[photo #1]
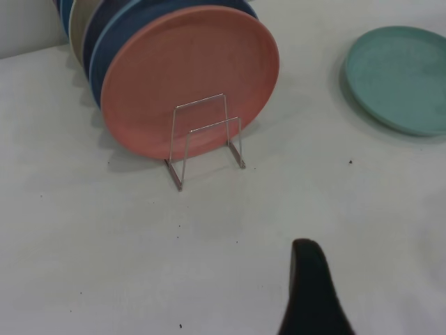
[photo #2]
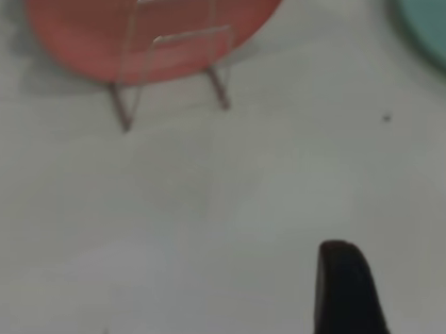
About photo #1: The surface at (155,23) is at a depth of 37.1 centimeters.
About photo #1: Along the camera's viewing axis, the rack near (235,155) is 53.8 centimeters out.
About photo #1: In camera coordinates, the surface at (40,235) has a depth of 46.8 centimeters.
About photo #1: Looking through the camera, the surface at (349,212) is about 50.5 centimeters away.
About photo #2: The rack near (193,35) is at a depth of 50.8 centimeters.
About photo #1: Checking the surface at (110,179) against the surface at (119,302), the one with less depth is the surface at (119,302).
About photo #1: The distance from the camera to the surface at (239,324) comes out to 43.2 centimeters.
